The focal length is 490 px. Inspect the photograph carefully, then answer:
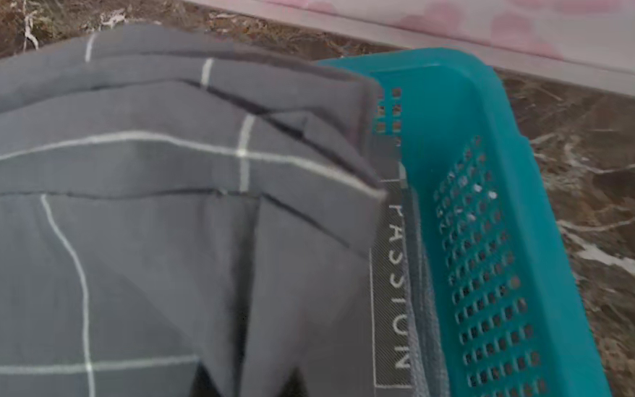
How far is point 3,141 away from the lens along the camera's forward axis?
12.5cm

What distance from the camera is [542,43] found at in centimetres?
43.0

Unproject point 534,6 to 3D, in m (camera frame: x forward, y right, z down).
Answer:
(0.402, 0.169, -0.144)

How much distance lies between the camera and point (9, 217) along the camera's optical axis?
0.427 feet

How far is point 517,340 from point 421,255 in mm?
73

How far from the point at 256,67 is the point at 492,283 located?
0.697ft

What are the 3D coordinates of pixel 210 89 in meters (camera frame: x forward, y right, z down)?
(0.118, -0.027, -0.026)

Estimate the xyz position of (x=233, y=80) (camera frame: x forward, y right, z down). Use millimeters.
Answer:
(117, -21, -27)

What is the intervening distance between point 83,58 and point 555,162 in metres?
0.350

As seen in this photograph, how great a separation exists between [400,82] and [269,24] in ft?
0.693

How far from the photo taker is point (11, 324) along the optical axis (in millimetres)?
134

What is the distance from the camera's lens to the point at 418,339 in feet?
0.999

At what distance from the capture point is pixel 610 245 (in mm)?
361

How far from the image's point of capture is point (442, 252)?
1.147 ft

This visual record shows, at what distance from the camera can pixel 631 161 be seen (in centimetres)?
38.0

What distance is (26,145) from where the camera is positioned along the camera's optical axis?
0.123 metres

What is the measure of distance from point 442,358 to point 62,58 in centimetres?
26.4

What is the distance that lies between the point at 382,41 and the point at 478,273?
224 mm
